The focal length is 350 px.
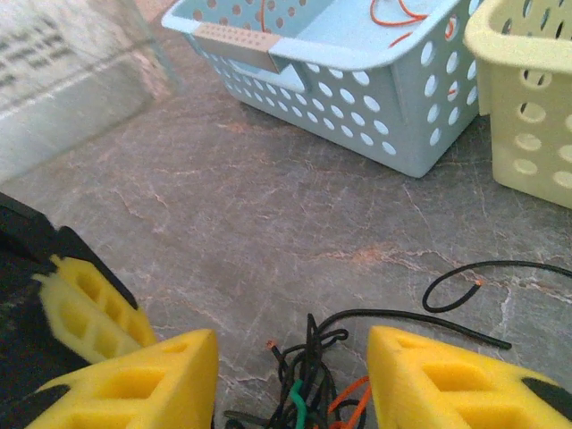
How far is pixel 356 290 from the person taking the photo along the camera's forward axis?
0.167m

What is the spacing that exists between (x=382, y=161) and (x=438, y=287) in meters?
0.074

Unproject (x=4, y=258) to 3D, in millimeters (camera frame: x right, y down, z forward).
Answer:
(-67, 11, 81)

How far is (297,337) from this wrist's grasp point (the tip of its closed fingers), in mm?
78

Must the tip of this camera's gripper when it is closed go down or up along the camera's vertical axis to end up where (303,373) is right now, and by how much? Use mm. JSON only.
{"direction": "down", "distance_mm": 34}

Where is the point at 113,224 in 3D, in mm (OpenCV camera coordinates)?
(-145, 11, 285)

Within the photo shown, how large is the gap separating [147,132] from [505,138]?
31.4 cm

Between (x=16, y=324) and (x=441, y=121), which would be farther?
(x=441, y=121)

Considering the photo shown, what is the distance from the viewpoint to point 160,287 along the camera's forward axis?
22.3cm

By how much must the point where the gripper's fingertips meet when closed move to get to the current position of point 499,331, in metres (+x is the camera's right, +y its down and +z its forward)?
(0.081, 0.011, 0.041)

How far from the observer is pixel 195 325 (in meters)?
0.196

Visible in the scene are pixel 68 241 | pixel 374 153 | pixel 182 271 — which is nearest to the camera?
pixel 68 241

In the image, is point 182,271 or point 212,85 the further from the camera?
point 212,85

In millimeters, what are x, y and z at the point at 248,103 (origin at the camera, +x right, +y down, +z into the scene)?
(-33, -87, 281)

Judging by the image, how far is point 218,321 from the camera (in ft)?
0.625

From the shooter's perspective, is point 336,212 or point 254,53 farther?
point 336,212

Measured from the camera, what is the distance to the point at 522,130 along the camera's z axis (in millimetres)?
125

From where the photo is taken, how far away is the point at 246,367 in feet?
0.555

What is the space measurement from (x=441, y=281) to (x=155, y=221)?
20.2cm

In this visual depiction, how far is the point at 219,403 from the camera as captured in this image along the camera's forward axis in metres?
0.165

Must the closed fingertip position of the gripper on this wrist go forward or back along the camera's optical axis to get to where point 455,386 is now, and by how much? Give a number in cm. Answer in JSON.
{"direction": "back", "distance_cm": 2.0}

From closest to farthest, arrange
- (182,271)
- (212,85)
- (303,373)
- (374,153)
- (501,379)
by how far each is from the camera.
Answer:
(501,379)
(303,373)
(374,153)
(182,271)
(212,85)

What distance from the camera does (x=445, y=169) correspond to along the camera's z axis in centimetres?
18.2

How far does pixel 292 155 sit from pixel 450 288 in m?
0.132

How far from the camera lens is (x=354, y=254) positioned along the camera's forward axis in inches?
7.02

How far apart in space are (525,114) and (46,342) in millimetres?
155

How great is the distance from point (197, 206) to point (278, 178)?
0.065 m
